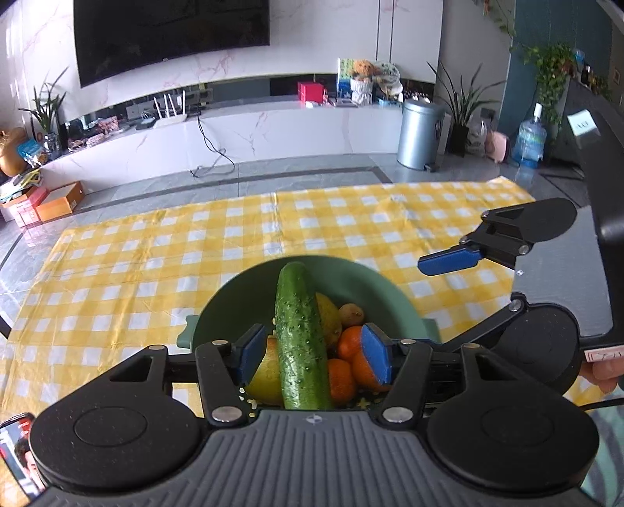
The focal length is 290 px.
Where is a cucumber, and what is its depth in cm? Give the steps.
Location: (300, 339)
Endpoints: (276, 339), (324, 334)
Span in pixels = sqrt((324 - 276)^2 + (339 - 334)^2) = 48 px
True span ≈ 3.7 cm
Distance = focal length * true span / span in pixels = 290 * 3.7 / 48 = 22.4 cm
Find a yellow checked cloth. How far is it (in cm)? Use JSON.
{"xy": [136, 265], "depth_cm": 39.7}
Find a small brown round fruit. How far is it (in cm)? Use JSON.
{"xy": [351, 314], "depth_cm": 29.3}
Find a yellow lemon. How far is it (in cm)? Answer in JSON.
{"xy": [269, 374], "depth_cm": 22.8}
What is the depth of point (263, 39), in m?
1.28
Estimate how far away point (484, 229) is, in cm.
17.9
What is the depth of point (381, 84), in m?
1.60
